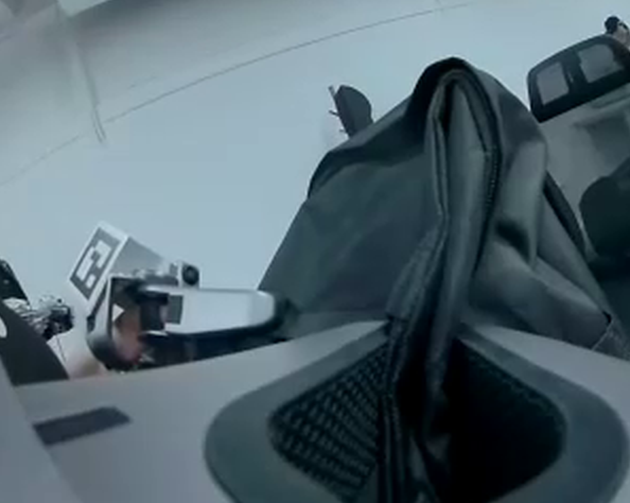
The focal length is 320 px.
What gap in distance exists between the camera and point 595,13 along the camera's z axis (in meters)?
2.032

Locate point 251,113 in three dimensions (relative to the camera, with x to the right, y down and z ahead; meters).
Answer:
(-0.427, -0.818, 1.938)

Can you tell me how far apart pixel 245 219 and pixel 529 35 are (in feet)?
9.366

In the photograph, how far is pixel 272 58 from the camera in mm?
1917

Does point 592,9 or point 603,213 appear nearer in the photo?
point 603,213

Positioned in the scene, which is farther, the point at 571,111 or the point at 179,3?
the point at 179,3

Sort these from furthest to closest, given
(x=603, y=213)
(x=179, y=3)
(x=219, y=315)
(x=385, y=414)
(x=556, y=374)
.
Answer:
(x=179, y=3) > (x=603, y=213) > (x=219, y=315) > (x=385, y=414) > (x=556, y=374)

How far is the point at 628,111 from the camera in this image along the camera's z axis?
55.5 cm

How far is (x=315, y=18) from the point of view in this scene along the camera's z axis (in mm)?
1906

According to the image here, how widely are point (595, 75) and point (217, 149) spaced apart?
1939 mm

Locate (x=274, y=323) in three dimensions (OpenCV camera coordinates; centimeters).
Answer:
(-2.6, 4.5, 21.6)

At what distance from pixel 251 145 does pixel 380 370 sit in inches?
79.02

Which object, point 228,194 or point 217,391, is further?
point 228,194

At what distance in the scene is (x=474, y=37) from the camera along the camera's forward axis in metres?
1.980

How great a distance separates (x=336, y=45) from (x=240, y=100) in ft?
2.437

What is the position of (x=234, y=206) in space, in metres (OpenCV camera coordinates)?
(-0.475, -0.247, 1.964)

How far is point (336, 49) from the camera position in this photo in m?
1.936

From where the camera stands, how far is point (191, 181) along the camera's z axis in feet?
6.388

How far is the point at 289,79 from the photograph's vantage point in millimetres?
1933

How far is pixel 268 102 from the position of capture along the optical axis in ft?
6.362

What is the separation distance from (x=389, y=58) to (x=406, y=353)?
2352mm

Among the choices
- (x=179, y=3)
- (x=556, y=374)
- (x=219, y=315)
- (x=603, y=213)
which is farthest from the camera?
(x=179, y=3)

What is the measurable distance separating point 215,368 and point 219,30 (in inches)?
93.77
